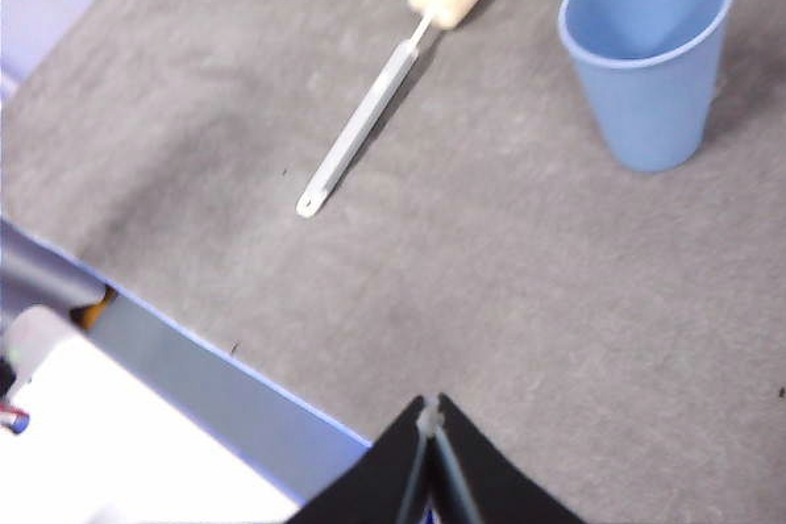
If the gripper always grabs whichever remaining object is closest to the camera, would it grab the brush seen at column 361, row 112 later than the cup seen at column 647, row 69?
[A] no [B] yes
B
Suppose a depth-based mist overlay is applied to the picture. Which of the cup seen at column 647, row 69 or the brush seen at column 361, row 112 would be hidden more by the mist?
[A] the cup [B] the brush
B
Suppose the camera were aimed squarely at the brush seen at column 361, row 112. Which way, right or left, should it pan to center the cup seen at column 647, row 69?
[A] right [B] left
A
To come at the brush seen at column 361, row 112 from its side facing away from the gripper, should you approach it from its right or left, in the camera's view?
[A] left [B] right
A
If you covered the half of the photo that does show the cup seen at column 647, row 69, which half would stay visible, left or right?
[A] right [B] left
B
